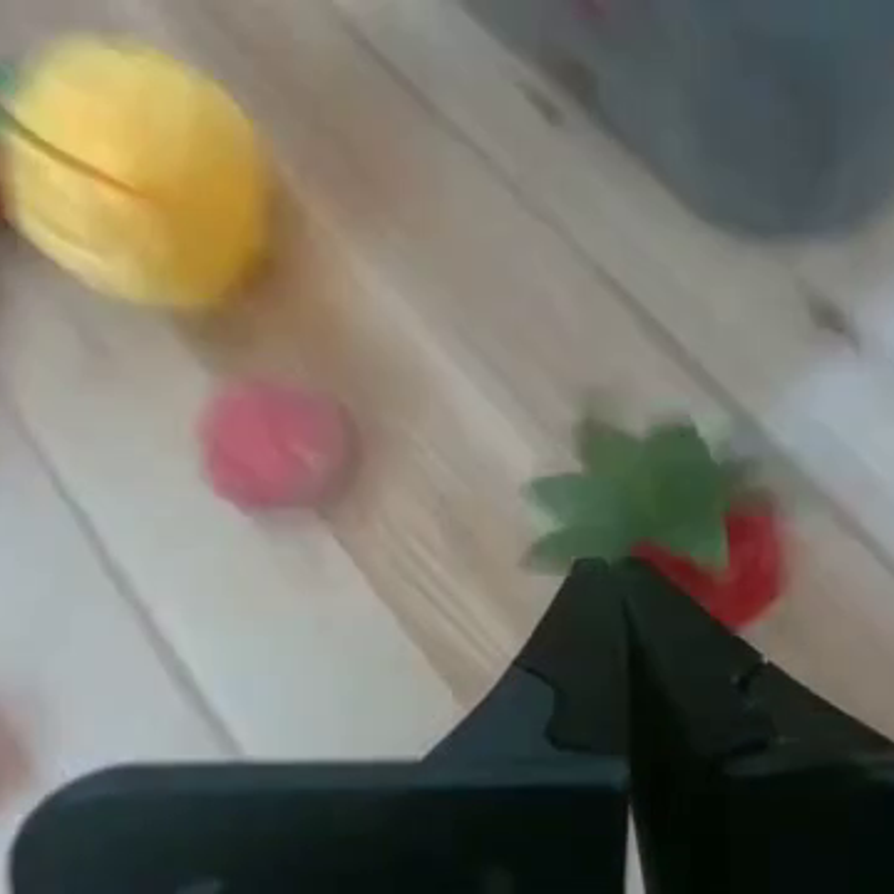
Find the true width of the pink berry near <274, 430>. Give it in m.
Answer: 0.028
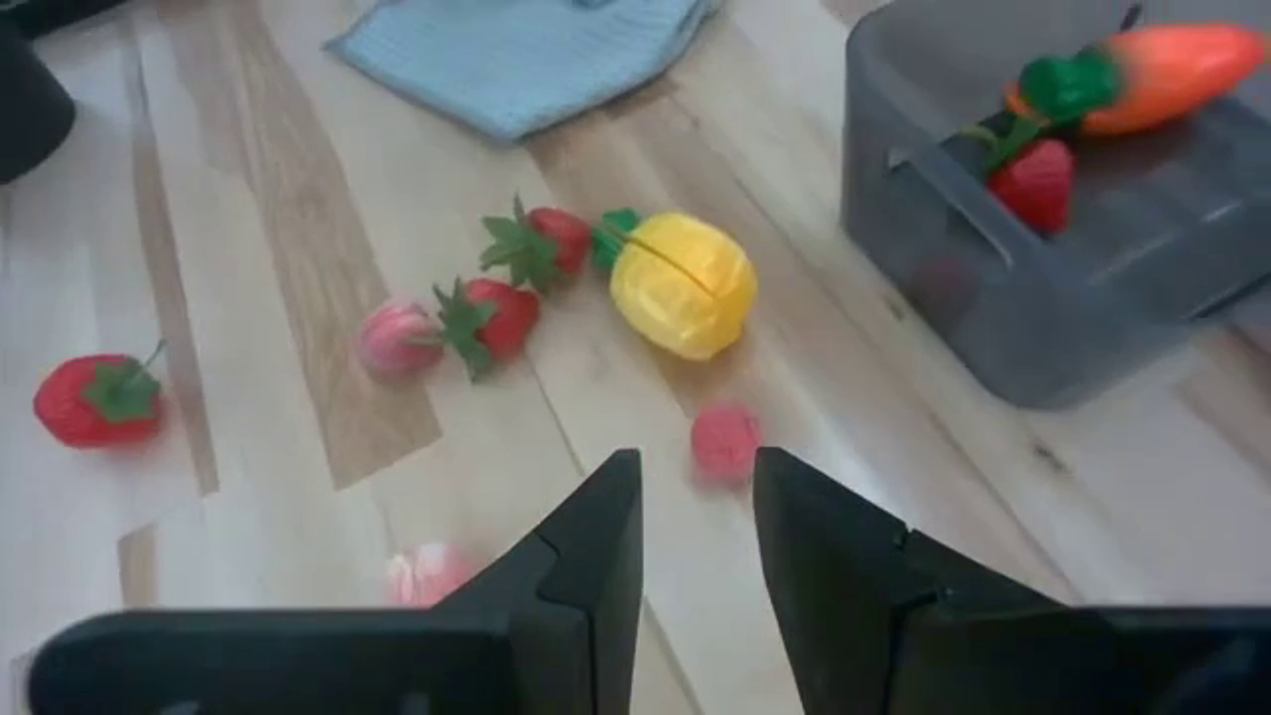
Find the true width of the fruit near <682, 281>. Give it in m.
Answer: 0.050
